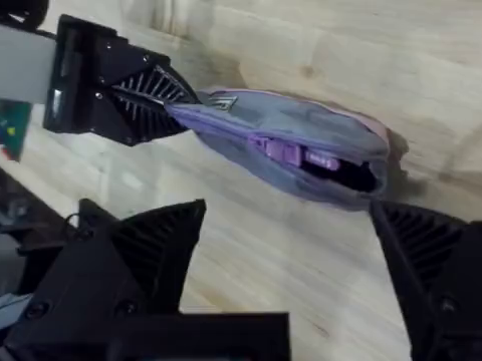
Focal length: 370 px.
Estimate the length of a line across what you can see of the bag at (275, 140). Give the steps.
True span ≈ 20.3 cm
Opposite edges: (166, 108), (388, 173)
Apparent span = sqrt((388 - 166)^2 + (173 - 108)^2) = 231 px
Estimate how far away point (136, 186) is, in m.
0.529
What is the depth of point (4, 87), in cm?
29.6
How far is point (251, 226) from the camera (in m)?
0.425
